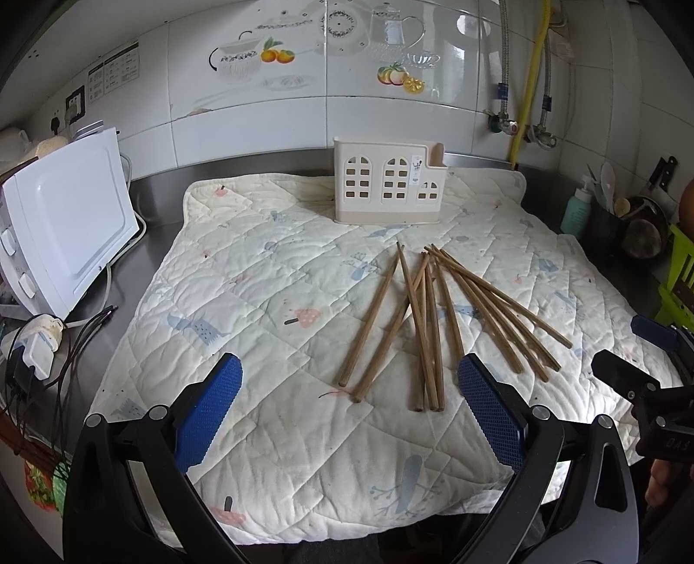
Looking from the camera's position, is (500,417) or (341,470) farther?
(341,470)

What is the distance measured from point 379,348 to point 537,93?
67.4 centimetres

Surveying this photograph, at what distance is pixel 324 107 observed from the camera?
43.9 cm

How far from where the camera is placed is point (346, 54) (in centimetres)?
37.3

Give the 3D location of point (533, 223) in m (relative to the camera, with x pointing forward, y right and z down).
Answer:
(0.489, 0.421, -0.132)

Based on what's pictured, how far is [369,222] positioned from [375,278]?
0.156 metres

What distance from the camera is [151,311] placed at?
0.268 metres

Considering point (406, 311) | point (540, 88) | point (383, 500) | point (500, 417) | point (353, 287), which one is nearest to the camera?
point (500, 417)

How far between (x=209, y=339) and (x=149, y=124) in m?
0.508

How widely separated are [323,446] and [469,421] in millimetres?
115

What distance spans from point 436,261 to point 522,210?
1.348ft

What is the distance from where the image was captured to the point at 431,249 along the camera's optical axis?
37.8 centimetres

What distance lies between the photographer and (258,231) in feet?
1.399

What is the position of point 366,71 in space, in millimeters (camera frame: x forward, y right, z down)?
(399, 36, -406)

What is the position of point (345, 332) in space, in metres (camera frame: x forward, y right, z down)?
(0.256, -0.002, 0.049)

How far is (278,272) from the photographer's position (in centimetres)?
33.3

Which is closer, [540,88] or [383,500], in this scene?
[383,500]

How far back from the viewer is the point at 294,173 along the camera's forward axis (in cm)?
48.9

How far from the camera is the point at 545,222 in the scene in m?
0.528

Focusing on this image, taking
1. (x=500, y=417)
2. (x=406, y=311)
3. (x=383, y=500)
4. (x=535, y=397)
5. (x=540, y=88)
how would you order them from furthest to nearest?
(x=540, y=88) → (x=406, y=311) → (x=535, y=397) → (x=383, y=500) → (x=500, y=417)

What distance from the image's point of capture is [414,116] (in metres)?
0.464

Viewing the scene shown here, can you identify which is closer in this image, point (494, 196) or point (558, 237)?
point (558, 237)

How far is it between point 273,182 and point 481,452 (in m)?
0.523
